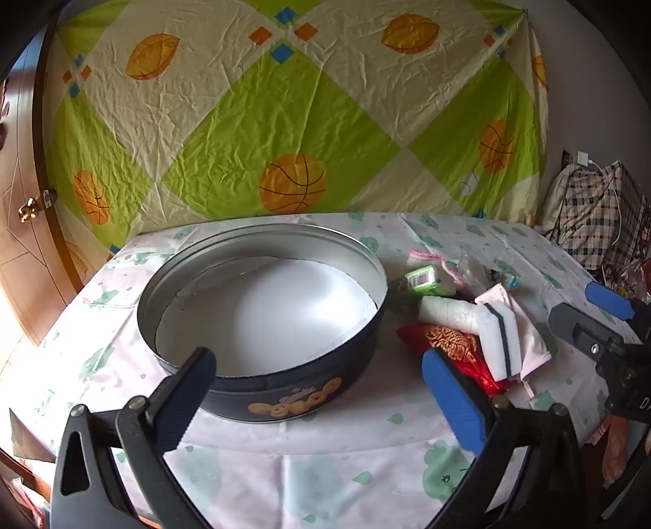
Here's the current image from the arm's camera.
1. From this vantage point, how far off is the surface at (x=491, y=327), in centimeters? Round it.
Roughly 16 cm.
2. From this vantage point, how far off is the surface at (x=294, y=184), in centimeters? Round it.
Roughly 51 cm.
3. From this vantage point, how far off is the surface at (x=286, y=366), in centimeters? Round it.
Roughly 23 cm.
4. From this vantage point, how far off is the surface at (x=268, y=365), in centimeters? Round it.
Roughly 23 cm.
5. From this vantage point, how far off is the surface at (x=191, y=158), in centimeters? Round it.
Roughly 44 cm.
